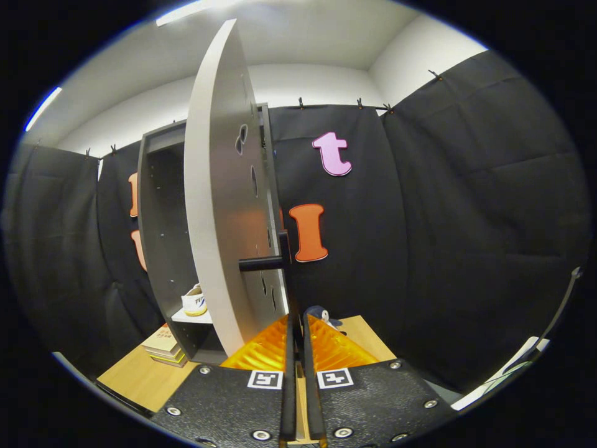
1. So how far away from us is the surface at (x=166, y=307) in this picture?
~0.462 m
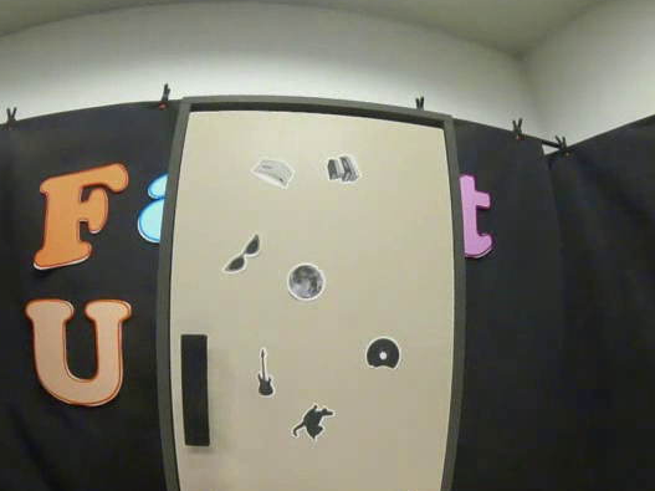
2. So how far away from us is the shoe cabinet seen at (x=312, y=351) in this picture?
~0.470 m
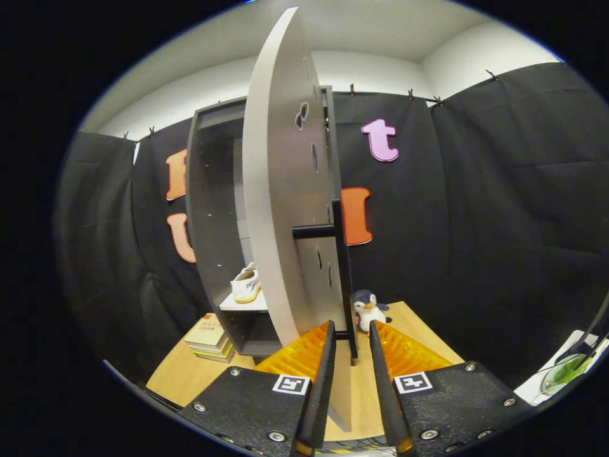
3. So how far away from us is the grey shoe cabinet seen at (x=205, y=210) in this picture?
~0.560 m
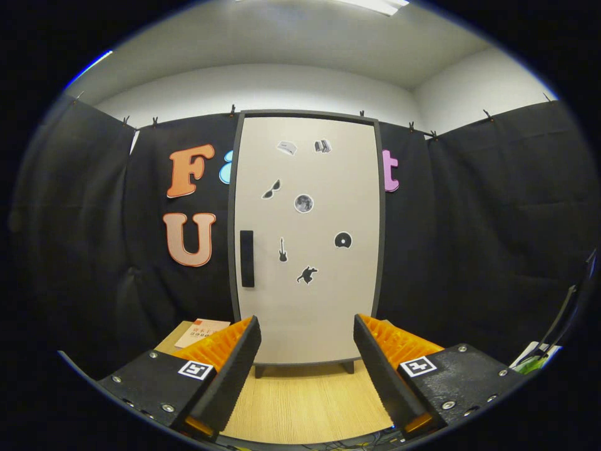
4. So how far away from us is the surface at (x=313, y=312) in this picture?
~0.482 m
